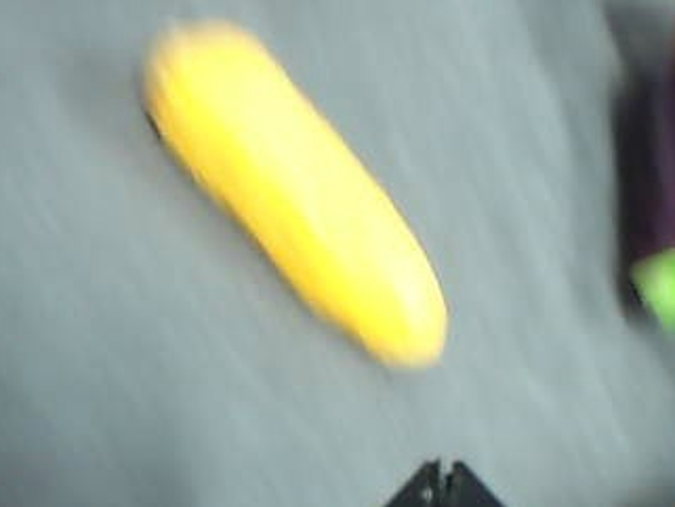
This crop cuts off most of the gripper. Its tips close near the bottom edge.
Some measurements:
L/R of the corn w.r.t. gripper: Left
